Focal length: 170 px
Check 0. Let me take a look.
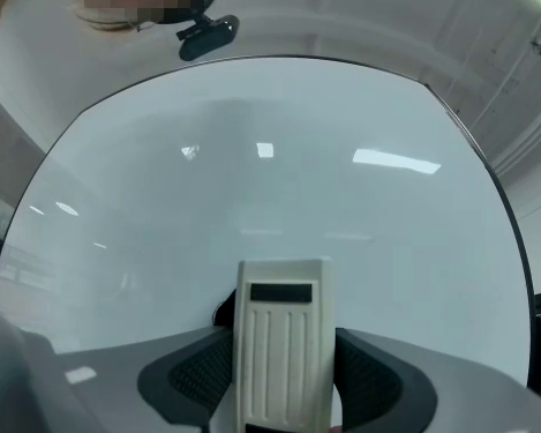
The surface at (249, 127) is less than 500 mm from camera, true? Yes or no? Yes.
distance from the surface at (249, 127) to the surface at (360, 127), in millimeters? 153 mm.
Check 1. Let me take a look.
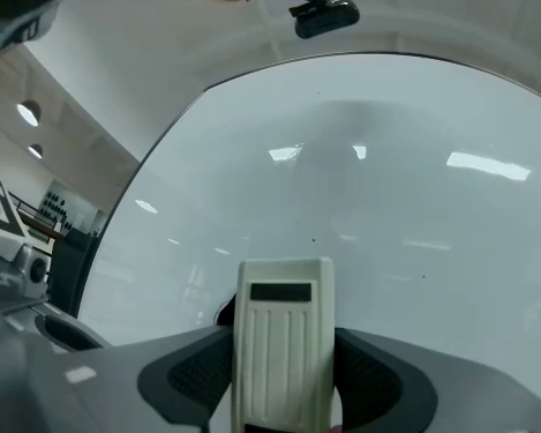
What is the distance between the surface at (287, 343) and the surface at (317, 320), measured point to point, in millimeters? 19 mm.
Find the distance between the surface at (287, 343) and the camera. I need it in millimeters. 71 mm.
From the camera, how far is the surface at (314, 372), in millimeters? 60 mm.
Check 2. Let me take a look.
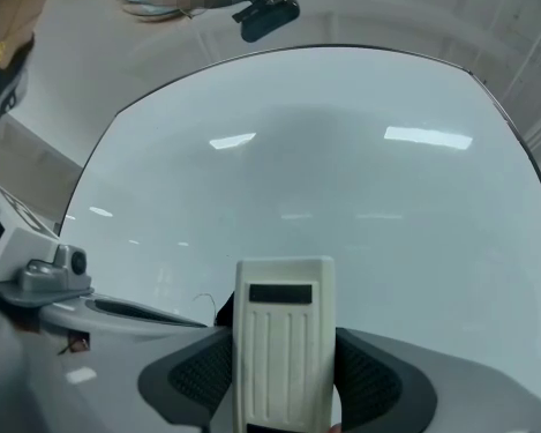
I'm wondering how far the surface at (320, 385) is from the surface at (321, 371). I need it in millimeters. 6 mm.
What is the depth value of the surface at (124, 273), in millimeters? 270 mm.
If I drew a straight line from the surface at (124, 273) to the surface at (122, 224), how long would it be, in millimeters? 96 mm.
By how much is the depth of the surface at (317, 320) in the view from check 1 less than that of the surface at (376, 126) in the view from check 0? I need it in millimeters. 146 mm.
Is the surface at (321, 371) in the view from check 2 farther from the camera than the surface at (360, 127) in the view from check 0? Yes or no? No.
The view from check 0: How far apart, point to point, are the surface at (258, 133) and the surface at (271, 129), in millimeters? 17 mm.
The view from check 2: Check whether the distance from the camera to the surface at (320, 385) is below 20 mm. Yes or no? No.
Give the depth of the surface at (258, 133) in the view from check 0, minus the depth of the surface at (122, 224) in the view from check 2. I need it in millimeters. -75 mm.
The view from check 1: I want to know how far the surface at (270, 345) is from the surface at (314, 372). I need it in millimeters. 25 mm.
